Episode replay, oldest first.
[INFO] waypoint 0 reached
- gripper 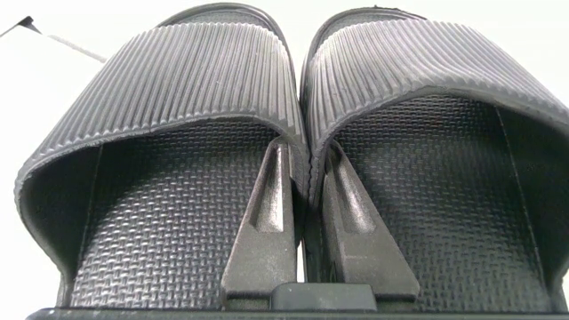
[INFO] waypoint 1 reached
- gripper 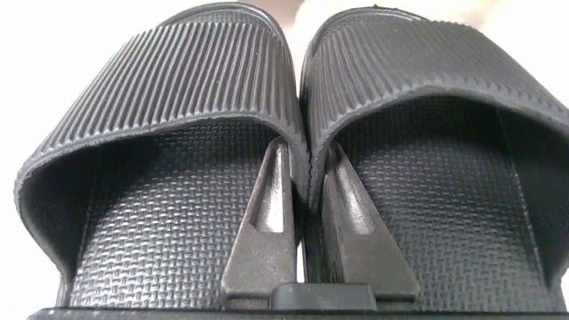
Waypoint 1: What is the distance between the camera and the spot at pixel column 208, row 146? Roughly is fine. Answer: 171 millimeters
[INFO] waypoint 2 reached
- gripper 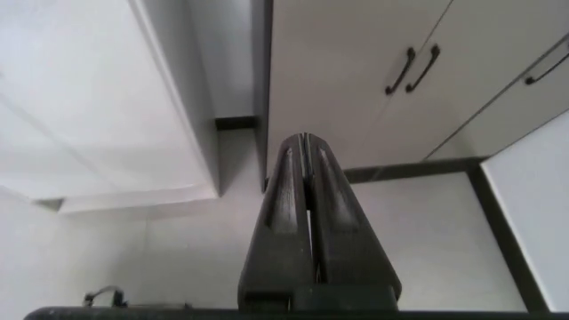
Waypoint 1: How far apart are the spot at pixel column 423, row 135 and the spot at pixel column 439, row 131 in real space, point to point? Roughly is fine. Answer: 9 millimeters
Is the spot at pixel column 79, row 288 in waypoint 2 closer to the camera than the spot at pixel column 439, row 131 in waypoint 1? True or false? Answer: false
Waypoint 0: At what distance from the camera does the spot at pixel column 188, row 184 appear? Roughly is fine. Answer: 161 millimeters
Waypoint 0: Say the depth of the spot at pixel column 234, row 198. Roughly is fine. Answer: 158 millimeters
